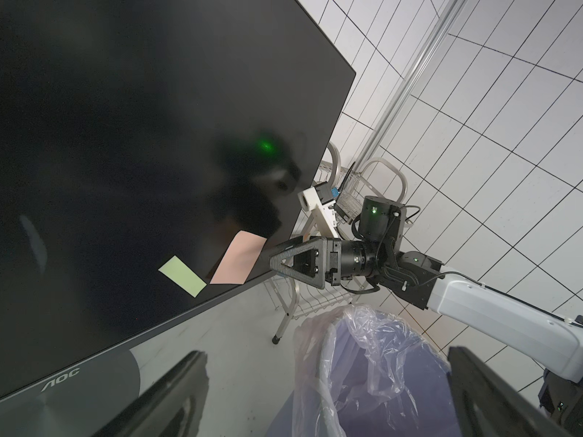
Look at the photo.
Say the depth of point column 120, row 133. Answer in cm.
That's 17.9 cm.
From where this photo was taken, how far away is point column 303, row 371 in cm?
Maybe 27.1 cm.
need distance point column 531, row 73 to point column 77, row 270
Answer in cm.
My estimate is 87.0 cm.
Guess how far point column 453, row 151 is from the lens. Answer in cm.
64.8 cm from the camera.
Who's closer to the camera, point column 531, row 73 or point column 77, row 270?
Point column 77, row 270 is the nearer one.
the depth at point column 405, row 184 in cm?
Estimated at 66.5 cm.
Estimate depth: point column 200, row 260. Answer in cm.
29.6 cm.
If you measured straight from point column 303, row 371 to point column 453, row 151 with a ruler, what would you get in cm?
About 67.1 cm apart.
